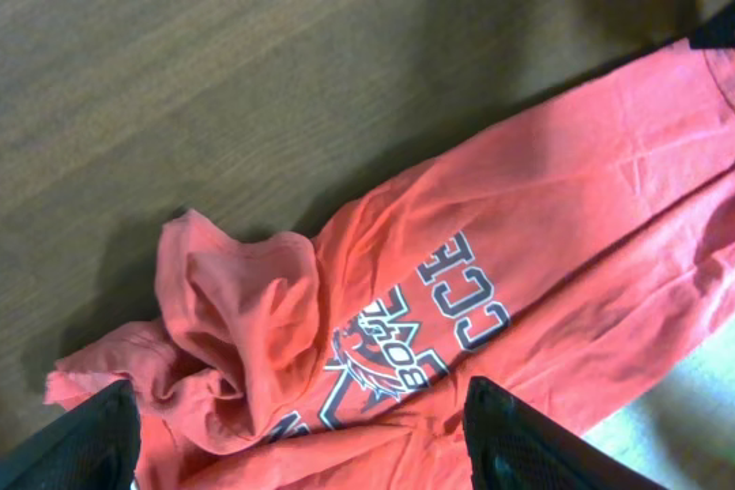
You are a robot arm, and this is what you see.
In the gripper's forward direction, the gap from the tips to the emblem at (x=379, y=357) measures 0.205 meters.
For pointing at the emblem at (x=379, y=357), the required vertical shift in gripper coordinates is down.
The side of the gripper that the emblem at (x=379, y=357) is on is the right.
